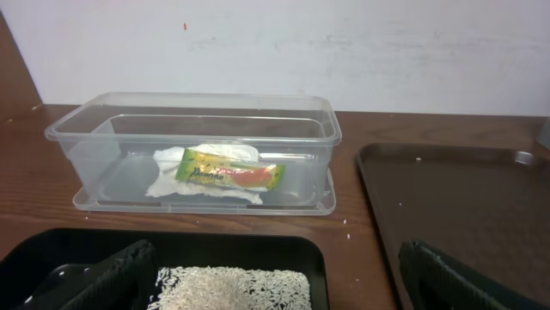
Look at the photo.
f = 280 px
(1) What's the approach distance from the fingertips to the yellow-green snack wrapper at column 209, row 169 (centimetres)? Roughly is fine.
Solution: Approximately 21 cm
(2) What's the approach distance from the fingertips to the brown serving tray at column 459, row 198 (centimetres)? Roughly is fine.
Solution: Approximately 23 cm
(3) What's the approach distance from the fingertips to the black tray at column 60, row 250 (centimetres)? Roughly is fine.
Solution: Approximately 13 cm
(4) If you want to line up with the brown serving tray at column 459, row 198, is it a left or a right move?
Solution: Right
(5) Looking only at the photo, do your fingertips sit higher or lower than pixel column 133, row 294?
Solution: Higher
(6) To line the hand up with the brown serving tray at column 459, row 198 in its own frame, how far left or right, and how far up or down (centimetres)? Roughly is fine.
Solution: Right 24 cm / down 14 cm
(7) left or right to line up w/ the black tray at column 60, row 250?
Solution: Left
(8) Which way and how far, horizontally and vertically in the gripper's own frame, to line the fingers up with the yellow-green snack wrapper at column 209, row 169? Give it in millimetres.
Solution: Left 76 mm / down 80 mm
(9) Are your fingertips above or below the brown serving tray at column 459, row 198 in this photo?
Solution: Below
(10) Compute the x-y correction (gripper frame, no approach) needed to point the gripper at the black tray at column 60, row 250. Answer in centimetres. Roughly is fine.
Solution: Left 21 cm / down 13 cm
